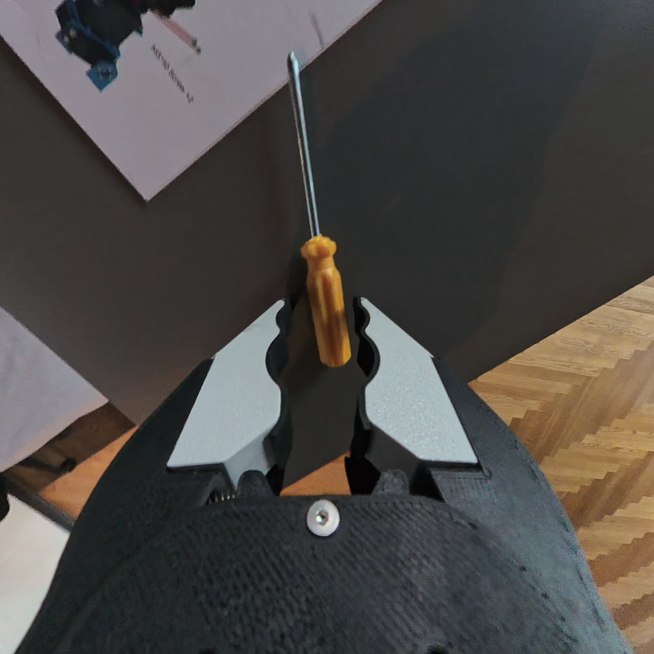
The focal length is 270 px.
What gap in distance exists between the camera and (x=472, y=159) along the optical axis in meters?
0.138

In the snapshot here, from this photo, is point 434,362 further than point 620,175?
No

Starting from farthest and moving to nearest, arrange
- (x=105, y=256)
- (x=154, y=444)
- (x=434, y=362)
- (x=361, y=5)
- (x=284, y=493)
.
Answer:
1. (x=284, y=493)
2. (x=105, y=256)
3. (x=361, y=5)
4. (x=434, y=362)
5. (x=154, y=444)

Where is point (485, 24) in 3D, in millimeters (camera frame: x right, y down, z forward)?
(70, -134, 121)

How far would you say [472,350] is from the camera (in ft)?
0.570

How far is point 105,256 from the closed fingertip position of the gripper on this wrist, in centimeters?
11.5

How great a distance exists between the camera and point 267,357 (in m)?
0.096

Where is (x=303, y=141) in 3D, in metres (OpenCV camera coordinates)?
(-0.011, -0.086, 0.127)

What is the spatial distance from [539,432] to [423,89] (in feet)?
7.070

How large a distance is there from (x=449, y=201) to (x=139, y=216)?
6.20 inches

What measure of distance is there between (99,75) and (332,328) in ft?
0.491

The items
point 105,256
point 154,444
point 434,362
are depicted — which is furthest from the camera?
point 105,256

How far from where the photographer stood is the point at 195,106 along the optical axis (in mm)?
123

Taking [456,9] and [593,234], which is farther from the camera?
[593,234]

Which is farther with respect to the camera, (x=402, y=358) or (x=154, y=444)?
(x=402, y=358)

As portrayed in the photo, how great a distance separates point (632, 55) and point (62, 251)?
29.1 centimetres

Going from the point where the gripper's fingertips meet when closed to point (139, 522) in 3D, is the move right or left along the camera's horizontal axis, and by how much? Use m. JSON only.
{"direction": "left", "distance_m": 0.035}

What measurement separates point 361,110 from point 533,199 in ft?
0.334

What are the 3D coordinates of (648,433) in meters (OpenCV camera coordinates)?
(2.046, 0.681, 1.749)

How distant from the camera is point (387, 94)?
12.7 centimetres

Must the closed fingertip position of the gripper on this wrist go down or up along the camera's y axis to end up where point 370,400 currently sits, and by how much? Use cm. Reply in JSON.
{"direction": "down", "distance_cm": 3.4}

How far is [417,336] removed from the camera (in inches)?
6.61

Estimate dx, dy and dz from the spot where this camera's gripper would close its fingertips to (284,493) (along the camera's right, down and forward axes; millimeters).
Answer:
(-238, 953, 1400)

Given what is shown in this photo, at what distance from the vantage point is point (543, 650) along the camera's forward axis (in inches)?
1.45

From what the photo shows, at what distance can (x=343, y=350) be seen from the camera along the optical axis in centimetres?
15.2

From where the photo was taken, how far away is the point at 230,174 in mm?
133

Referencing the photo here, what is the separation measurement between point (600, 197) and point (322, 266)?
157 mm
